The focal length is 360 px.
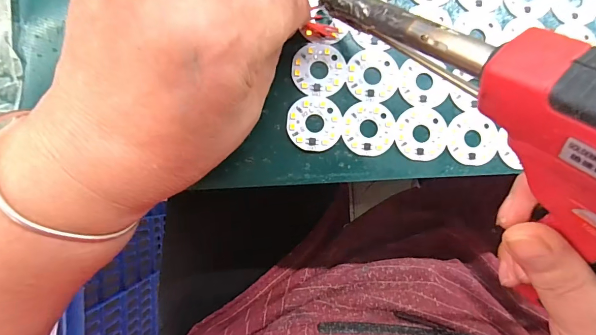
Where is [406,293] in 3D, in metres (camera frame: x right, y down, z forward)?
(0.084, 0.096, 0.266)

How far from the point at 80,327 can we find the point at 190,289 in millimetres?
250

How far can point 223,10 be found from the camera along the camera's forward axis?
12.8 centimetres

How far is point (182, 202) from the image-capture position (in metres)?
0.342

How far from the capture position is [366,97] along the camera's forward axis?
0.660 ft

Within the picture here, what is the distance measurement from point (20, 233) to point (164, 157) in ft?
0.200

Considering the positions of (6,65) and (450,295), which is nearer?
(6,65)

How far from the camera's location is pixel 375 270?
28.6 cm

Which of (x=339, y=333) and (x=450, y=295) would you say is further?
(x=450, y=295)

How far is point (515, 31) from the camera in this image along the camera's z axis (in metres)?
0.204

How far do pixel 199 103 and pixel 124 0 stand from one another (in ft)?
0.133

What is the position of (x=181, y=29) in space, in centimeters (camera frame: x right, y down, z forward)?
(-3.8, -4.6, 12.2)

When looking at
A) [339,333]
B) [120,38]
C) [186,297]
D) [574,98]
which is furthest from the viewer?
[186,297]

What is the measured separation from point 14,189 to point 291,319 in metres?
0.185

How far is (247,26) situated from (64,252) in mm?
118

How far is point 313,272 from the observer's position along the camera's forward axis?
30.7 cm

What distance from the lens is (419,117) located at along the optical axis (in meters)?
0.200

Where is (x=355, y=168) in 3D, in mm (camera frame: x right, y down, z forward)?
(33, 1, 200)

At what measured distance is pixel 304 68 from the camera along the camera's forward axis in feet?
0.664

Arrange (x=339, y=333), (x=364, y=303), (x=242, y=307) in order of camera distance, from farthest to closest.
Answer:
(x=242, y=307)
(x=364, y=303)
(x=339, y=333)

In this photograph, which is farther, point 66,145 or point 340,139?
point 340,139

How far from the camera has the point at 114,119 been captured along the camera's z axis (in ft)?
0.469

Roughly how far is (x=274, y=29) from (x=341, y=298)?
0.678ft
